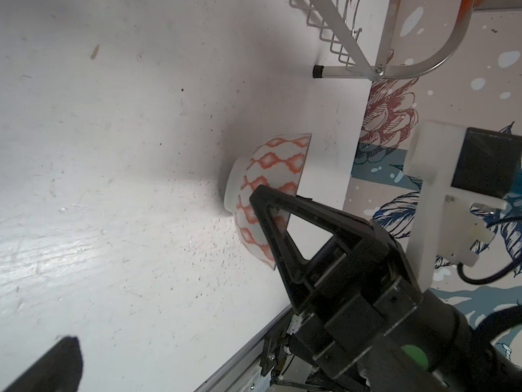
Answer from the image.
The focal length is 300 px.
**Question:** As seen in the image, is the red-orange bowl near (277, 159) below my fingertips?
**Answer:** no

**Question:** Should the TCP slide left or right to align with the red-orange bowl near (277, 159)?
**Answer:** right

